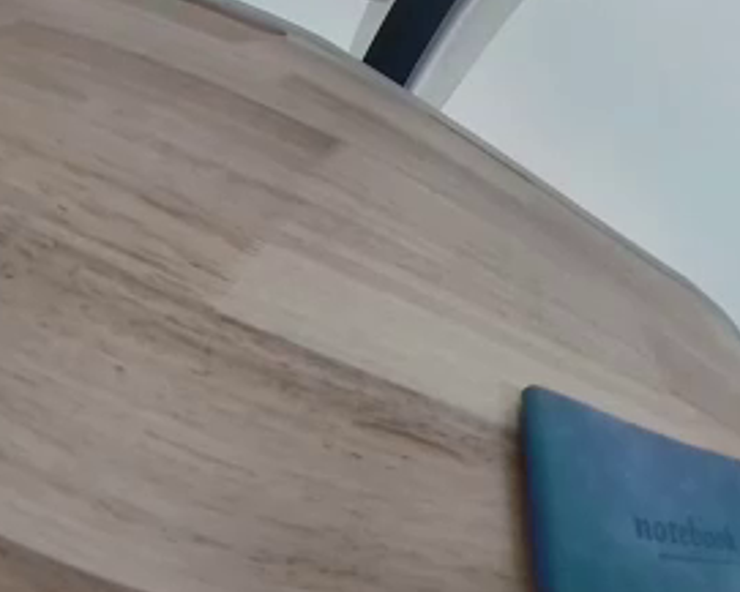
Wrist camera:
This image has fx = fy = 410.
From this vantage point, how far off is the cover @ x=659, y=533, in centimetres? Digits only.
10.3
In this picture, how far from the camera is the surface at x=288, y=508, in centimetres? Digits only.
9.6
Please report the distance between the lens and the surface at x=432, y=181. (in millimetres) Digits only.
268
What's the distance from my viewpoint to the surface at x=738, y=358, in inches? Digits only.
12.8
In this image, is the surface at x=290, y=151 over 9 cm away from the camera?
yes
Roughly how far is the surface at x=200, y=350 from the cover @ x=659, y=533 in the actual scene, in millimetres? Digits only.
160
